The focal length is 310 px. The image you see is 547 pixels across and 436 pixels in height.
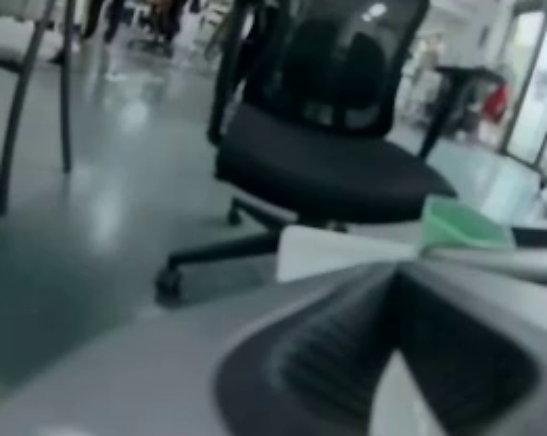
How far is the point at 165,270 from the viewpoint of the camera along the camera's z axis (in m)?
0.83

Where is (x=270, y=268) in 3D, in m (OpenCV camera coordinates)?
(-0.011, 0.147, 0.994)

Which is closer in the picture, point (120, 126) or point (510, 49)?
point (120, 126)

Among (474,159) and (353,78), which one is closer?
(353,78)

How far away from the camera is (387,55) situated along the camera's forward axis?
0.83 metres

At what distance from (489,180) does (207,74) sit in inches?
134.47

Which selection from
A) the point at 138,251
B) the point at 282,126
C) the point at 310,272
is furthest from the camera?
the point at 138,251

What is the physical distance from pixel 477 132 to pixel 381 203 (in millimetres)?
4365

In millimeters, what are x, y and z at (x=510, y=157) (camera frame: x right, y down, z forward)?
(3302, -667, 3590)

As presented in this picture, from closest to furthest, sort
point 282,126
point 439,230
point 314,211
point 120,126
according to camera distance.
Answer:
point 439,230
point 314,211
point 282,126
point 120,126

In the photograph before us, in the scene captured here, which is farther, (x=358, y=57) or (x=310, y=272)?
(x=358, y=57)

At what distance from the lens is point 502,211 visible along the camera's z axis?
1.97 metres

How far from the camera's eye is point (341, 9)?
2.549 feet

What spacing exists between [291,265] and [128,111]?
6.521 feet

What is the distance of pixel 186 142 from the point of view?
1.74 metres

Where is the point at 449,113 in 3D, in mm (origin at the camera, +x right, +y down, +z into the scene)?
(449, -254, 695)

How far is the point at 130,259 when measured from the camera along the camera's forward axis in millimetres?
926

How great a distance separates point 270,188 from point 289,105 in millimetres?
432

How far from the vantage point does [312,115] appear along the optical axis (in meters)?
0.89

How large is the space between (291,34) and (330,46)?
123 mm

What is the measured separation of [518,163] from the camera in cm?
329.4

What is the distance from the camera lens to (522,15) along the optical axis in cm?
312.7

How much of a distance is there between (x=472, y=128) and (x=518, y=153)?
0.79 meters
